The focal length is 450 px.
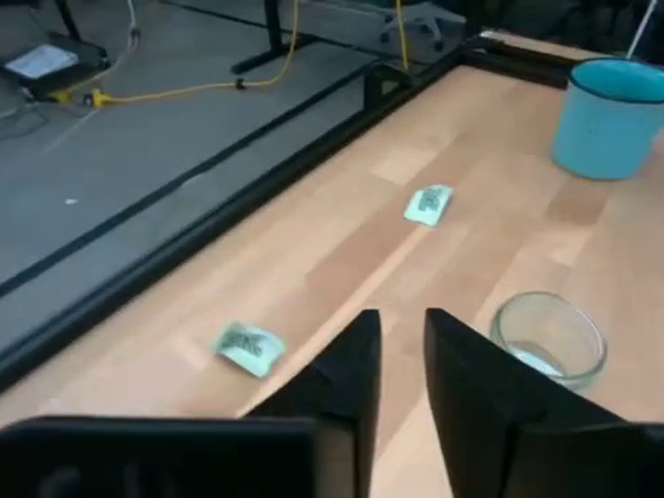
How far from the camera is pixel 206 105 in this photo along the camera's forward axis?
2.440 metres

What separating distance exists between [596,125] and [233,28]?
3.375 metres

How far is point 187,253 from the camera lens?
0.413 m

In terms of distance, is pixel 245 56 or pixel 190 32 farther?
pixel 190 32

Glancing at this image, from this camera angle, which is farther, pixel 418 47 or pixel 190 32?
pixel 190 32

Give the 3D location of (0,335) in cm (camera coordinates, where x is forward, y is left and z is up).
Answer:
(138.5, 99.9, -26.2)

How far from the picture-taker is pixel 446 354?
3.30 inches

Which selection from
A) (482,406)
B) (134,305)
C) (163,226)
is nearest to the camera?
(482,406)

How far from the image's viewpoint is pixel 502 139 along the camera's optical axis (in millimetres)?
551

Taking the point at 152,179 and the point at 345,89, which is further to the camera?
the point at 345,89

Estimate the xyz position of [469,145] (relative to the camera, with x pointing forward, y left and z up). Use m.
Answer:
(0.543, -0.169, 0.126)

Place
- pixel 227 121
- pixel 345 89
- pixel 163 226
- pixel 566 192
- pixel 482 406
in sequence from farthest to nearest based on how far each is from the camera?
1. pixel 345 89
2. pixel 227 121
3. pixel 163 226
4. pixel 566 192
5. pixel 482 406

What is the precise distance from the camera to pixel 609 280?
1.239ft

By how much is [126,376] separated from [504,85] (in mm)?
626

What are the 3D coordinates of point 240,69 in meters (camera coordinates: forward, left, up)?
(2.736, 0.553, 1.081)

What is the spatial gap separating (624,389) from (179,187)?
6.013 ft

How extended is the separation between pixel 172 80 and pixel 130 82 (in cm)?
24.7

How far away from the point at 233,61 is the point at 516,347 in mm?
2939

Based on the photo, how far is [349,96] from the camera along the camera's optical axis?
97.71 inches

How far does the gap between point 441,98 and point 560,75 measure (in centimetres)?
18.8

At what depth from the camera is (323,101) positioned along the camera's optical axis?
7.952 feet

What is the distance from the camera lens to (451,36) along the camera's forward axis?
9.542 ft

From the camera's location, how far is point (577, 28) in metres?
3.036
